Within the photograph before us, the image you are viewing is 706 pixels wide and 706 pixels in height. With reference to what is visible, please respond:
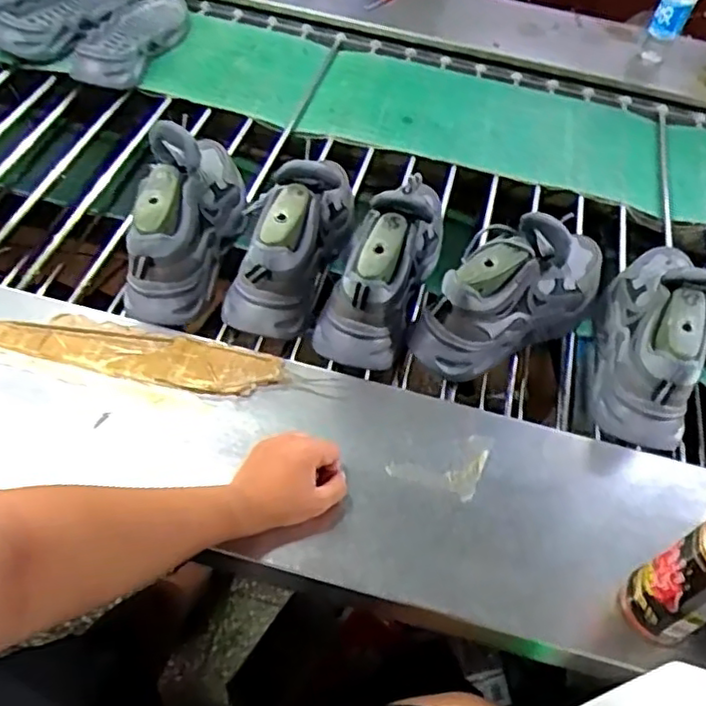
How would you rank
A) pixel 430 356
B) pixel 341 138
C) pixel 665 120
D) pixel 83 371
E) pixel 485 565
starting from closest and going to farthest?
pixel 485 565 < pixel 83 371 < pixel 430 356 < pixel 341 138 < pixel 665 120

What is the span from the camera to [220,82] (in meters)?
1.116

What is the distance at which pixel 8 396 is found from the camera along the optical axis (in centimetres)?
70.5

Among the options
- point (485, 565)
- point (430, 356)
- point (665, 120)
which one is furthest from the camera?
point (665, 120)

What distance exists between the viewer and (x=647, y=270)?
2.840ft

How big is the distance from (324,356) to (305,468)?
209 mm

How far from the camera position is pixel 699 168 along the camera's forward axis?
3.640ft

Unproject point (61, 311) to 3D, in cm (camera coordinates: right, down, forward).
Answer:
(-33.2, -4.7, 75.3)

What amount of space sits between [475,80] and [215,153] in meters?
0.541

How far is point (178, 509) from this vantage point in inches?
21.20

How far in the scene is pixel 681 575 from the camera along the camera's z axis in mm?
556

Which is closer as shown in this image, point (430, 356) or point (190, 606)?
point (430, 356)

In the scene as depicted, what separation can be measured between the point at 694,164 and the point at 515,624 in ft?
2.855

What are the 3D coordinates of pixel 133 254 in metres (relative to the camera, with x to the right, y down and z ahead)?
(-0.241, -0.108, 0.727)

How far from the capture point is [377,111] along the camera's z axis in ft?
3.575

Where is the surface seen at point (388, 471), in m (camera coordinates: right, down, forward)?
(0.037, 0.122, 0.681)

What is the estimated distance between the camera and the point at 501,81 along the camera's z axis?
1174 millimetres

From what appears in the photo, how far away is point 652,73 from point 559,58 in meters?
0.190

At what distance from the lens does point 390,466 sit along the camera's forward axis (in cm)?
68.3

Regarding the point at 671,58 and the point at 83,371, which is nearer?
the point at 83,371

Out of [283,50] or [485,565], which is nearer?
[485,565]

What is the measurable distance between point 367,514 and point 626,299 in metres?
0.444

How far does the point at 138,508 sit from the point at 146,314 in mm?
317
